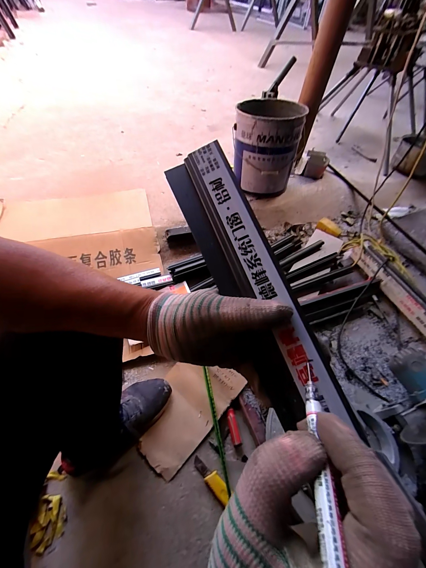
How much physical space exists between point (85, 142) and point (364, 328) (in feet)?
5.545

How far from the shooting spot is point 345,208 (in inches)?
45.91

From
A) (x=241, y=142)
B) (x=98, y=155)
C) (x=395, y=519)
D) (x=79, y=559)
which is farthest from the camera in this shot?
(x=98, y=155)

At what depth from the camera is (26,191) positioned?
1097 mm

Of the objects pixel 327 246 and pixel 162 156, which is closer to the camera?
pixel 327 246

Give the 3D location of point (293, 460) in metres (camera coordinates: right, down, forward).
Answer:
(0.043, 0.094, 0.129)

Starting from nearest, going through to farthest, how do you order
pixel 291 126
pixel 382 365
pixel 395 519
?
1. pixel 395 519
2. pixel 382 365
3. pixel 291 126

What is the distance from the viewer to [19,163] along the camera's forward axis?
4.017ft

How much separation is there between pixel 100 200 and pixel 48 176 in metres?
0.347

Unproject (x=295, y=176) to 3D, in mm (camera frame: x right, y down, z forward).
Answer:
(423, -554, 1240)

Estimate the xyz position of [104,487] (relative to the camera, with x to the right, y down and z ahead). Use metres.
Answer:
(-0.253, 0.476, 0.564)

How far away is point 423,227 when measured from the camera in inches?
44.68

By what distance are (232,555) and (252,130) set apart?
1096 mm

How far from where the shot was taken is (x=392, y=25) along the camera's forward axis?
115.9 centimetres

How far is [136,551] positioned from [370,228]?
136.7 cm

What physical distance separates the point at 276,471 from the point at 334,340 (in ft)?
2.557

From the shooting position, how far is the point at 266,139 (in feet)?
3.079

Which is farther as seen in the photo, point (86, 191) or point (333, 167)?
point (333, 167)

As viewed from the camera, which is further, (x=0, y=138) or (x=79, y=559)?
(x=0, y=138)

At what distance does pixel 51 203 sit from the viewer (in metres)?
1.000

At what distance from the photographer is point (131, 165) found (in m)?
1.303

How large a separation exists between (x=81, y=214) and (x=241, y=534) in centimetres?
112.3

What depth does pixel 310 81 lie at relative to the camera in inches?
44.13
